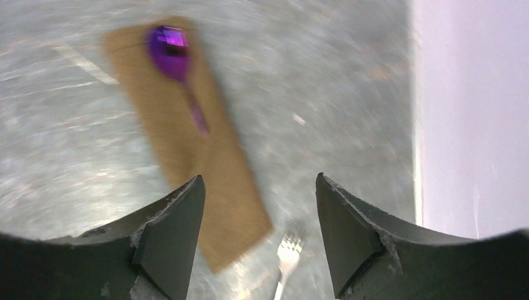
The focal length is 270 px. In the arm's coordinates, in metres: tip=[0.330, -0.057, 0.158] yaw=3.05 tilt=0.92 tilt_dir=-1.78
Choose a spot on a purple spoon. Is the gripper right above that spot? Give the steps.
Purple spoon: pixel (166, 37)
Going straight down, the gripper lands at: (242, 170)
Offset right in the picture ≈ -0.073 m
Offset up in the picture ≈ 0.124 m
Picture right, in the arm's axes = (cos(yaw), sin(yaw)) = (cos(3.05), sin(3.05)) = (-0.996, 0.091)
Picture up, in the arm's axes = (-sin(yaw), cos(yaw)) = (-0.091, -0.996)
Move = offset right × picture right + offset up × picture up = -0.073 × (-0.996, 0.091) + 0.124 × (-0.091, -0.996) = (0.061, -0.130) m
Goal = tip + move = (0.330, -0.057) + (0.061, -0.130) = (0.391, -0.187) m
Distance to move = √(0.061² + (-0.130)²) = 0.144 m
Lined up (within 0.02 m)? 0.144 ≥ 0.02, so no
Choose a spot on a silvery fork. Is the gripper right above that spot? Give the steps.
Silvery fork: pixel (289, 250)
Going straight down, the gripper lands at: (242, 170)
Offset right in the picture ≈ 0.056 m
Offset up in the picture ≈ -0.092 m
Picture right, in the arm's axes = (cos(yaw), sin(yaw)) = (cos(3.05), sin(3.05)) = (-0.996, 0.091)
Picture up, in the arm's axes = (-sin(yaw), cos(yaw)) = (-0.091, -0.996)
Move = offset right × picture right + offset up × picture up = 0.056 × (-0.996, 0.091) + (-0.092) × (-0.091, -0.996) = (-0.047, 0.097) m
Goal = tip + move = (0.330, -0.057) + (-0.047, 0.097) = (0.283, 0.040) m
Distance to move = √((-0.047)² + 0.097²) = 0.108 m
Lined up (within 0.02 m)? 0.108 ≥ 0.02, so no
